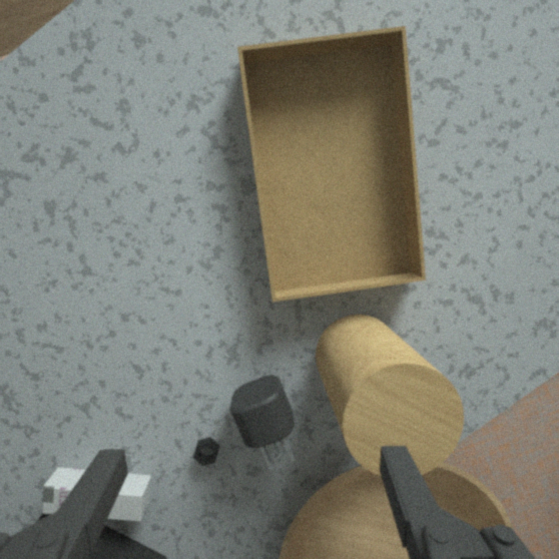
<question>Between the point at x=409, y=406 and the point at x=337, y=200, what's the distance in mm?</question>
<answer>112</answer>
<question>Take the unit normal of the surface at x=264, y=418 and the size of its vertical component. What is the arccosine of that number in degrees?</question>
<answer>1</answer>
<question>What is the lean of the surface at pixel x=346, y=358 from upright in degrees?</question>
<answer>0</answer>
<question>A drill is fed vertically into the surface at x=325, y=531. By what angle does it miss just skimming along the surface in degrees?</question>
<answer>90</answer>
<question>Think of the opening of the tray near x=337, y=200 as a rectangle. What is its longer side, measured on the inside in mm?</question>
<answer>117</answer>
